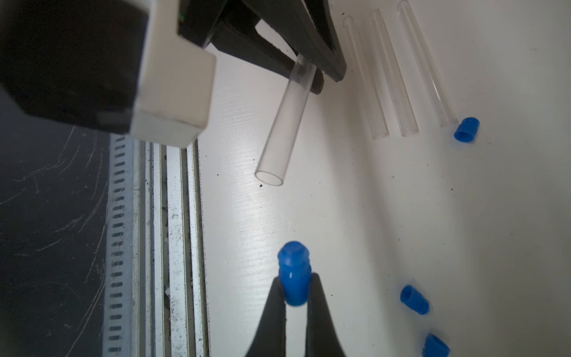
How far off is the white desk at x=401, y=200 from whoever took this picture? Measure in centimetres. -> 20.3
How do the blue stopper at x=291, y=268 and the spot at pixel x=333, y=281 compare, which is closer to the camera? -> blue stopper at x=291, y=268
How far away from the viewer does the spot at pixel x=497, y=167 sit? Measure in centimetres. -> 19.4
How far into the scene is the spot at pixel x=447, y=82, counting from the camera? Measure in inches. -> 8.5
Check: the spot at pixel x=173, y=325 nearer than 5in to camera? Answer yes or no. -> no
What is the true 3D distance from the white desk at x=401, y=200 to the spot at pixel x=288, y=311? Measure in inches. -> 6.1
